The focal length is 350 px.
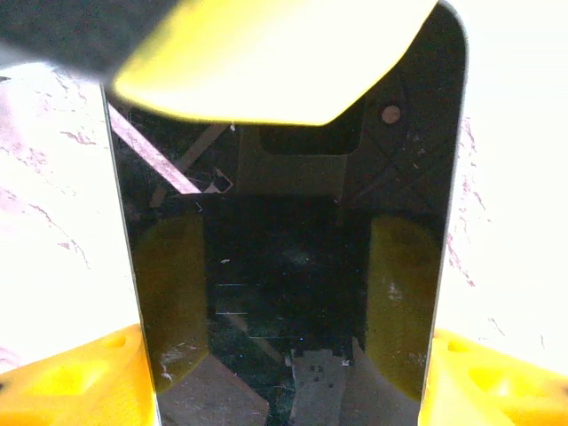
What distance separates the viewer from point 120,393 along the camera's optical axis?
7.3 centimetres

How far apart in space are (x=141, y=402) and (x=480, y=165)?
14.8 centimetres

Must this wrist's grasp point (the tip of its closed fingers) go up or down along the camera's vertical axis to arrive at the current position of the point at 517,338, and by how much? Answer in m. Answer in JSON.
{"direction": "down", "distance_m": 0.023}

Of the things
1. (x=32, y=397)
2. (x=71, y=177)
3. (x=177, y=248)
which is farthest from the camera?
(x=71, y=177)

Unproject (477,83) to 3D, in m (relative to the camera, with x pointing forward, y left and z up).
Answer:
(0.138, -0.077, 0.053)

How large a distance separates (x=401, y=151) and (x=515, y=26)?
10.8cm

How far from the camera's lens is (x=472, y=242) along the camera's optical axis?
6.02 inches

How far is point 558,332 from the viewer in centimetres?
16.9

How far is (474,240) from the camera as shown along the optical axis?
0.153m

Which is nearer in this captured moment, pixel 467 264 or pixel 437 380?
pixel 437 380

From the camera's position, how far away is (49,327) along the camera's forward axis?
0.454ft

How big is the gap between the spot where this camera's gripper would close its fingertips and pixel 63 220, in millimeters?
98

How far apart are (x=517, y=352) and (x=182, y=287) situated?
17.0 cm

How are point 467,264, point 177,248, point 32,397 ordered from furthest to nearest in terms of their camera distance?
point 467,264, point 177,248, point 32,397

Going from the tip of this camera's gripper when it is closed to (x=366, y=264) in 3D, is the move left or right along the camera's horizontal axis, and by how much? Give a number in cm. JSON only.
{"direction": "right", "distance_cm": 1.8}

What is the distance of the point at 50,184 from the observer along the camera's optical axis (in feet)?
0.416

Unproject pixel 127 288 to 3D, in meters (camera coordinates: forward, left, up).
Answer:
(0.139, 0.062, -0.029)

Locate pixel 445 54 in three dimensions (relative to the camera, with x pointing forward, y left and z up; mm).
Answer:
(65, -31, 30)

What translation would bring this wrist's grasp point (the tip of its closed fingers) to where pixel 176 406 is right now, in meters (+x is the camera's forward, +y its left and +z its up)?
(0.000, 0.030, -0.015)

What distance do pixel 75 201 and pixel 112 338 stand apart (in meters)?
0.068

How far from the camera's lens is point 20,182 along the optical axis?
0.412ft

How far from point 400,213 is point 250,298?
0.132ft

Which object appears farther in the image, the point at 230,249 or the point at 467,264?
the point at 467,264

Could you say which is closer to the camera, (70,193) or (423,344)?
(423,344)

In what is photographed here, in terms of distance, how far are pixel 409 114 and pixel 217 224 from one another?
47 millimetres

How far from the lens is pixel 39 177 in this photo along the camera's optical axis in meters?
0.126

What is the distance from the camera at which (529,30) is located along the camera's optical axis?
0.136 meters
